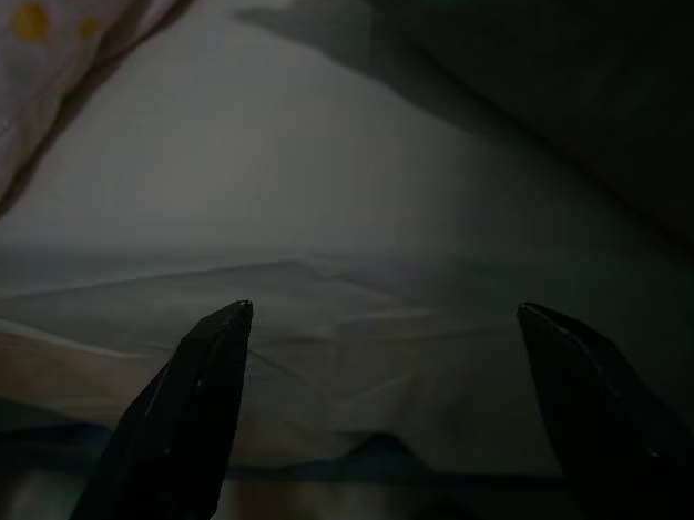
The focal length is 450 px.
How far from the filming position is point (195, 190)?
21.6cm

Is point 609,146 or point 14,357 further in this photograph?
point 14,357

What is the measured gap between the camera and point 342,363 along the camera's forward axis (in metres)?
0.21

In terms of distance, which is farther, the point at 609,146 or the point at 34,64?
the point at 34,64

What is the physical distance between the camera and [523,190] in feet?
0.73

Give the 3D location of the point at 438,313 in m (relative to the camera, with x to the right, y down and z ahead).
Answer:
(0.041, 0.024, 0.205)

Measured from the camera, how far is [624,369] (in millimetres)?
79

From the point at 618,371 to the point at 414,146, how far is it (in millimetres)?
175

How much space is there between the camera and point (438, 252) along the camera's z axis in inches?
8.23

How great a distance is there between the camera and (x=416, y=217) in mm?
214

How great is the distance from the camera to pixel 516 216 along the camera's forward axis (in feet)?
0.70

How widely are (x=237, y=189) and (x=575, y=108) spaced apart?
5.97 inches

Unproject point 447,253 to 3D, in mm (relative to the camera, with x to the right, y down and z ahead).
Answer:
(46, -3, 209)

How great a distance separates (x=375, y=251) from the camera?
0.679ft

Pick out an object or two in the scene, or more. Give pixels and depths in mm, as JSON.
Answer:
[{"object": "white sheet", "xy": [326, 216], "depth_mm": 211}]

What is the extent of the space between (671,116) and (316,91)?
172 mm

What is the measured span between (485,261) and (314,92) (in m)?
0.14

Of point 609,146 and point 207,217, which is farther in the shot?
point 207,217
